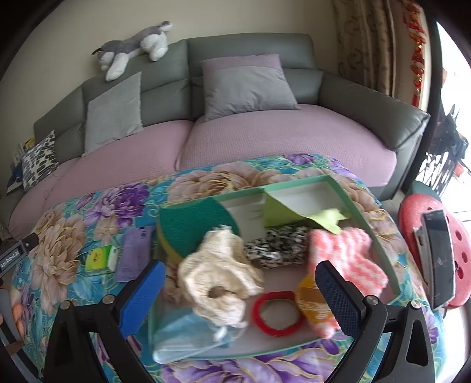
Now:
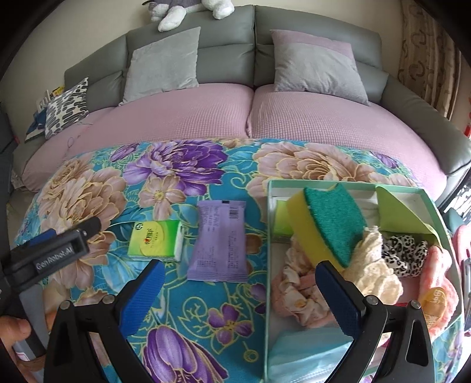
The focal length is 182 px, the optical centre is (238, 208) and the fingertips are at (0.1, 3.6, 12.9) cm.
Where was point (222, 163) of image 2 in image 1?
[145, 199]
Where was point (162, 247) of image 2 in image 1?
[101, 262]
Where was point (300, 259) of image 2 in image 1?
[172, 259]
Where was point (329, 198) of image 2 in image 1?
[185, 211]
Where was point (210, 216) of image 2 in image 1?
[128, 239]
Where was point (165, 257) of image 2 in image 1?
[104, 269]
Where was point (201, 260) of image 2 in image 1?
[122, 268]
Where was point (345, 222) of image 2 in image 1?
[198, 227]
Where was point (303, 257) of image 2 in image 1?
[171, 257]
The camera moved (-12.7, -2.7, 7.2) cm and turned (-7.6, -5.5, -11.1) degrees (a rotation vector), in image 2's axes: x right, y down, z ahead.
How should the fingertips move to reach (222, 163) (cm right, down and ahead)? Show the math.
In image 1: (145, 199)
Lens distortion: too large to triangulate
Depth ≈ 29.2 cm
Right of the camera ≈ -2.6 cm
Down from the camera ≈ -7.4 cm
From the fingertips = (right, down, depth) - fingertips = (-2.6, -7.4, 29.2) - (0.1, 3.6, 12.9) = (-2.7, -11.0, 16.3) cm
Between the fingers? no
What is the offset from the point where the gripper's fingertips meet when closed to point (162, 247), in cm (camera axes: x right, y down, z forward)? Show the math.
In image 1: (101, 262)
Lens distortion: too large to triangulate
Depth ≈ 18.0 cm
Right of the camera ≈ -8.2 cm
Down from the camera ≈ 4.2 cm
From the fingertips = (right, down, depth) - fingertips = (-8.2, 4.2, 18.0) - (0.1, 3.6, 12.9) = (-8.3, 0.6, 5.1) cm
Between the fingers? no
